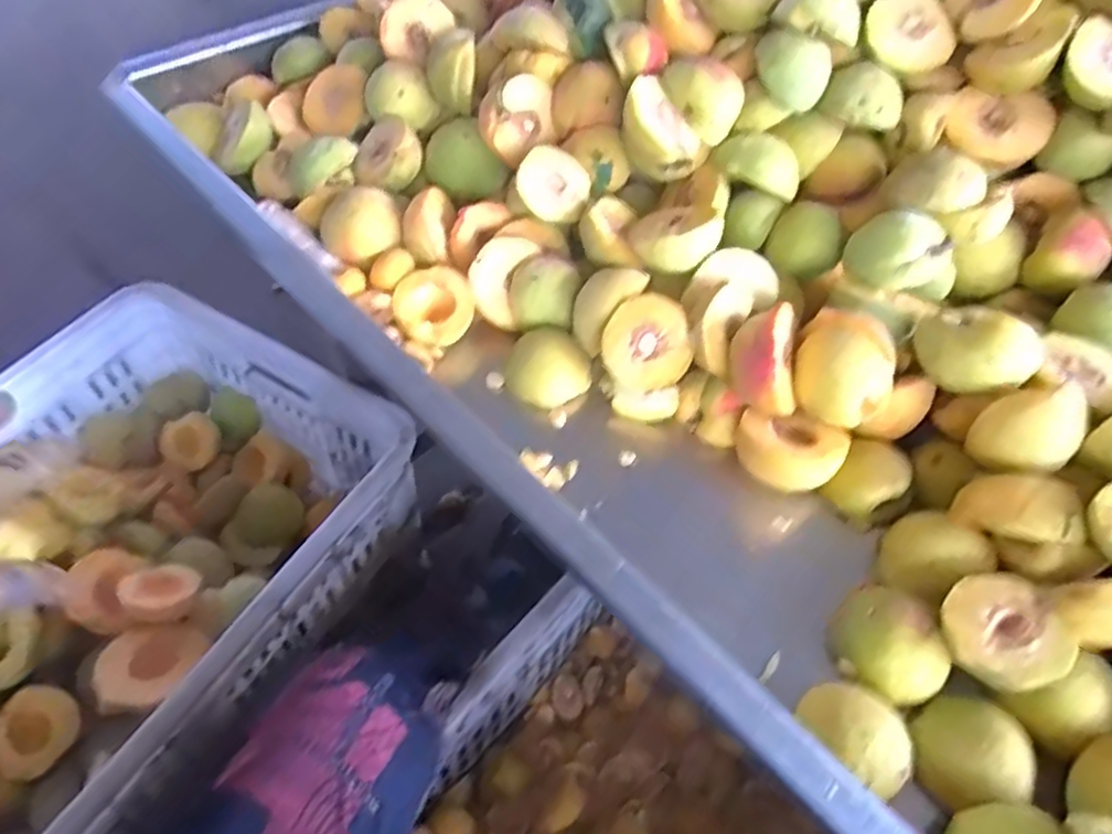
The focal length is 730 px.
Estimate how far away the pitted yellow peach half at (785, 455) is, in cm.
45.7
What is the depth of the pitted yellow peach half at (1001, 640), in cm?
37.1
